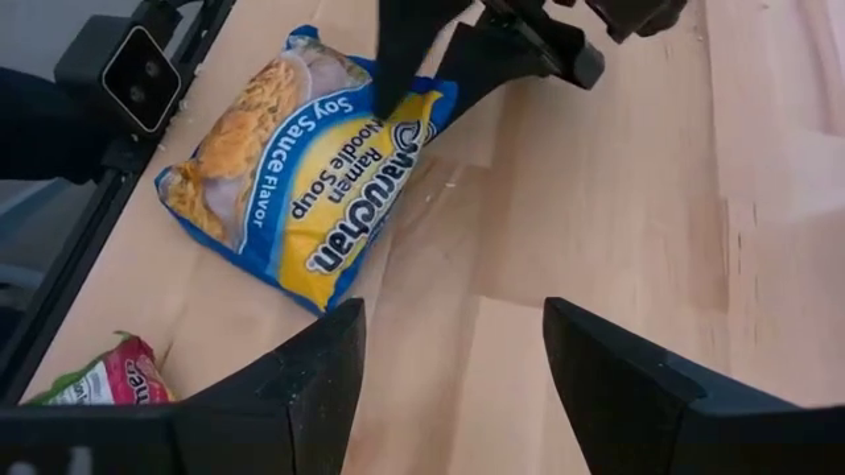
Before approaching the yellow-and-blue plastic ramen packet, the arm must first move 75 millimeters to the left and 6 millimeters up.
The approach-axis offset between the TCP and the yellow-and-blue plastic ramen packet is 101 millimeters.
